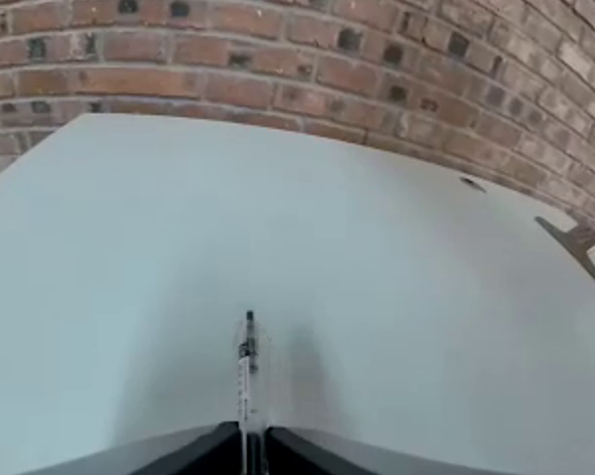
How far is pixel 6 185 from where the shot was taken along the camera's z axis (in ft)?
0.718

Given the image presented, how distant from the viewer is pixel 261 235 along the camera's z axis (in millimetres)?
254

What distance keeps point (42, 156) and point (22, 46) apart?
1.026ft

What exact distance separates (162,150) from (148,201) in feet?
0.434

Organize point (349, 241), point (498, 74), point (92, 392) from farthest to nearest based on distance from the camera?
point (498, 74) > point (349, 241) > point (92, 392)

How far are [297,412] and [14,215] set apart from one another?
0.270 meters

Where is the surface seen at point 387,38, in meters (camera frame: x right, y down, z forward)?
(0.162, -0.347, 0.487)

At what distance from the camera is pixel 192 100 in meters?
0.496

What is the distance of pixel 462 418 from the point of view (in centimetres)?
16.0

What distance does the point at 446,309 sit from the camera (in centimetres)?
24.4

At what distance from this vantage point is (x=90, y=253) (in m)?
0.183

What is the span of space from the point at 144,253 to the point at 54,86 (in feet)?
1.592

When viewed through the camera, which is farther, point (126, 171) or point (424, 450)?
point (126, 171)

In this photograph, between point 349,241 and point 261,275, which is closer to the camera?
point 261,275

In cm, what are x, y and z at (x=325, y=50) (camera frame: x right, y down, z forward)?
(5.4, -31.9, 48.7)

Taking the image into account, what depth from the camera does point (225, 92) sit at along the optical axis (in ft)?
1.639

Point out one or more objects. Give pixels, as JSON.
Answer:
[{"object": "thin pen", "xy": [247, 372]}]

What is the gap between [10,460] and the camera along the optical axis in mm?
71
